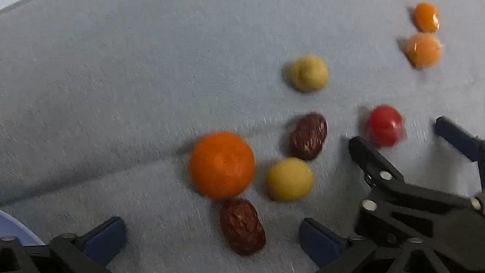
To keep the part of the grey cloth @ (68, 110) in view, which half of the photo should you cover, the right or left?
right

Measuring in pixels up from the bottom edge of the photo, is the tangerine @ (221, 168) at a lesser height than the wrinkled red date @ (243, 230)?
no

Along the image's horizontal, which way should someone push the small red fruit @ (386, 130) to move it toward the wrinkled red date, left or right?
left

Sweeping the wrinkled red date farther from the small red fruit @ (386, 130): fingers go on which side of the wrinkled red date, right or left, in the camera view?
right

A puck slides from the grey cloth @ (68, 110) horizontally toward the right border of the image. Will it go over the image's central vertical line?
yes

